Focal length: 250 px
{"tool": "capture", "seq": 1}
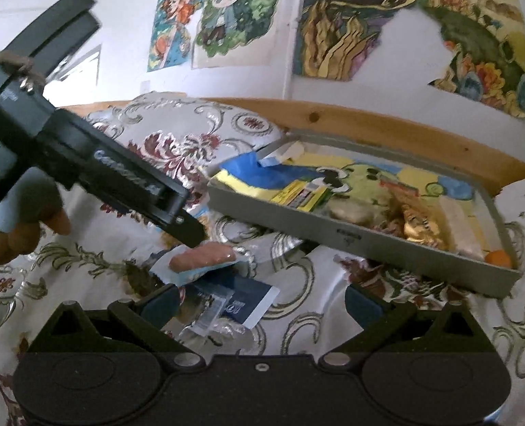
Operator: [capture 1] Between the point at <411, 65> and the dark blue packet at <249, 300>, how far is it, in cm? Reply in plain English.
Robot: About 50.5 cm apart.
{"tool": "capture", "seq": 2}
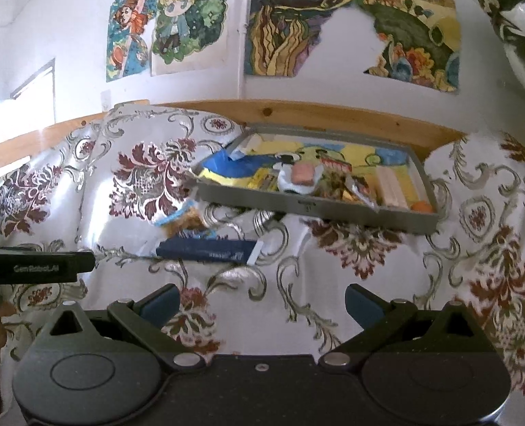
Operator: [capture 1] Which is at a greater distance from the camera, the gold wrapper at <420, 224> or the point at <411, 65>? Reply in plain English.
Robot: Looks like the point at <411, 65>.
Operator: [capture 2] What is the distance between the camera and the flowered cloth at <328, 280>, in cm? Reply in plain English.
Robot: About 27.8 cm from the camera.
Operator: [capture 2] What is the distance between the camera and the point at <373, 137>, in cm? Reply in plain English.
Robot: Maybe 48.7 cm.
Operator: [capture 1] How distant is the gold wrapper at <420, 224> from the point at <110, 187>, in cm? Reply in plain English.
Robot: About 24.1 cm, straight-line.
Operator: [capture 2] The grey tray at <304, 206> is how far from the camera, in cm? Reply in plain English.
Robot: 33.6 cm or so.
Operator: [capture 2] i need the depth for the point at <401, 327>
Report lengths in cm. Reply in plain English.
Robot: About 6.7 cm from the camera.
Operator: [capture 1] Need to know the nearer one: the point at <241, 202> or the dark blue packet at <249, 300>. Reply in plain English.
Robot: Pretty sure it's the dark blue packet at <249, 300>.
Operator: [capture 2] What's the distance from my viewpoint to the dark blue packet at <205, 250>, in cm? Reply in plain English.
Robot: The depth is 30.2 cm.
